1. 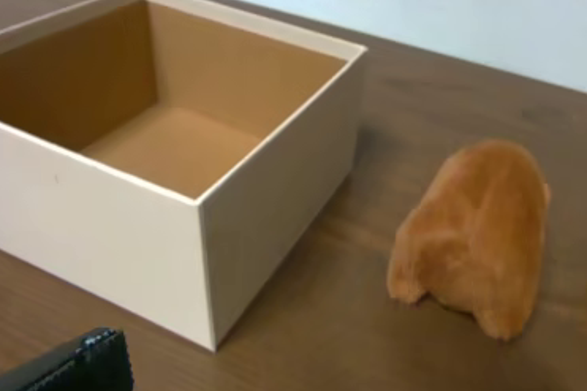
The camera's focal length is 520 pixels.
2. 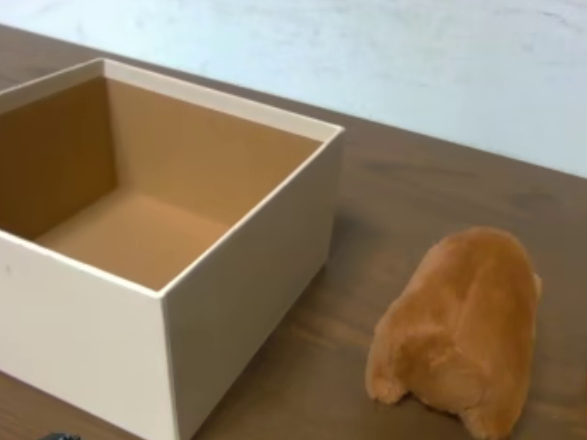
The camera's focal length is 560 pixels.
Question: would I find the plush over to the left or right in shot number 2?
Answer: right

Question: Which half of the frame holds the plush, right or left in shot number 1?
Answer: right

